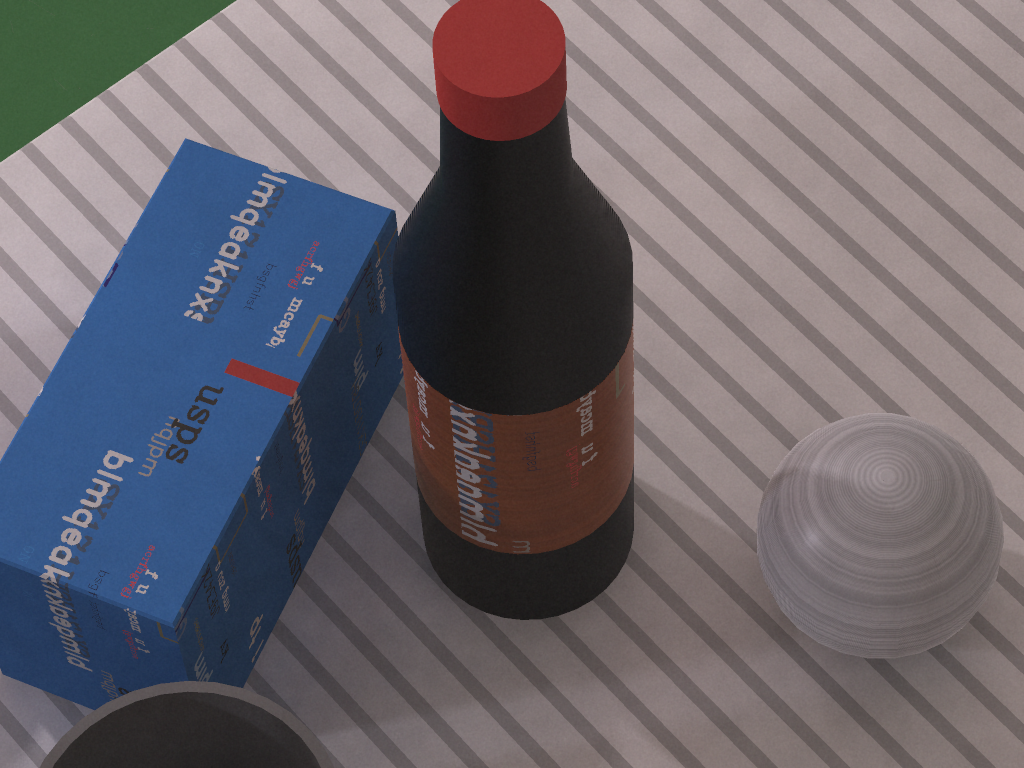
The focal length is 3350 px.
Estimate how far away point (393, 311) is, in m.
0.945
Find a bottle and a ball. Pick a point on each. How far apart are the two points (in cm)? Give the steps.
Bottle: at (516, 330), depth ≈ 81.1 cm
Ball: at (879, 535), depth ≈ 87.7 cm
Offset in the image plane ≈ 10.9 cm
Depth offset = 87.7 - 81.1 = 6.6 cm
Distance = √(offset in the image plane² + depth offset²) = √(10.9² + 6.6²) = 12.7 cm
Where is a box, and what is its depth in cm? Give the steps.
Position in the image: (196, 432)
Edges: (59, 696), (321, 185)
Size in the image = √((321 - 59)² + (696 - 185)²) = 574 px
Actual size ≈ 15.8 cm
Distance = focal length · actual size / size in the image = 3350 · 15.8 / 574 = 92.2 cm
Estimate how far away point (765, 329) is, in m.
0.983
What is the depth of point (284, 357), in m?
0.890
